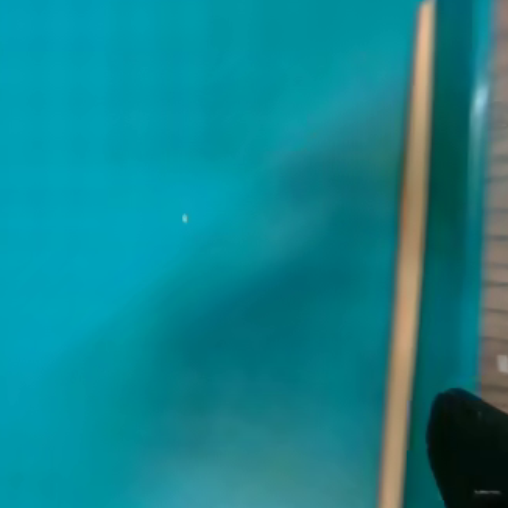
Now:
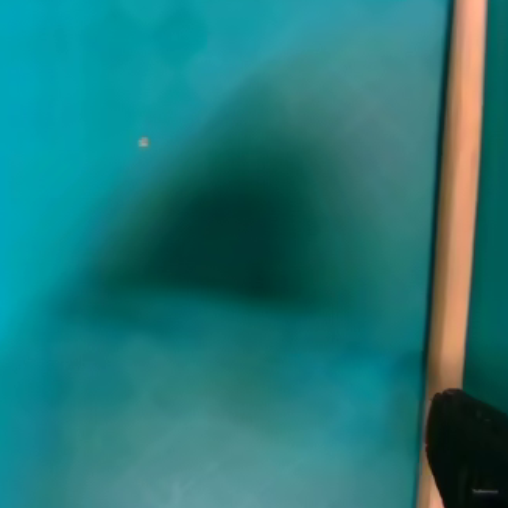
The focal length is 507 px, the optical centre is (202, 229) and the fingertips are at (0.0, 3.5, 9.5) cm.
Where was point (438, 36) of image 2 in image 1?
[395, 153]
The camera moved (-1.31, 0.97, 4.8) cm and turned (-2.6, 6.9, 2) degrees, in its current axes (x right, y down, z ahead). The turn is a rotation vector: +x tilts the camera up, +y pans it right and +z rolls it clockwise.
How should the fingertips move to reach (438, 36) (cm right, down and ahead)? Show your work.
In image 1: (395, 153)
Lens distortion: small
With the camera's turn undone = (395, 153) rotated by (2.6, -6.9, -2) degrees = (326, 127)
Shift in x = 326 - 438 = -112 px
Pixels from centre = 326 - 202 = 124 px
Depth = (focal length * move right - pixels from centre * move ahead) / shift = (507 * (-1.31) - 124 * 4.8) / (-112) = (-664.17 - 595.2) / (-112) = -1259.37 / (-112) = 11.2 cm
Right of the camera = (x - centre x) * depth / focal length = (438 - 202) * 11.2 / 507 = 5.2 cm
Down from the camera = (y - centre y) * depth / focal length = (36 - 229) * 11.2 / 507 = -4.3 cm
Offset = (right, down, depth) - fingertips = (5.2, -4.3, 11.2) - (0.0, 3.5, 9.5) = (5.2, -7.8, 1.7) cm
If I closed now, would that point be between the fingertips? no
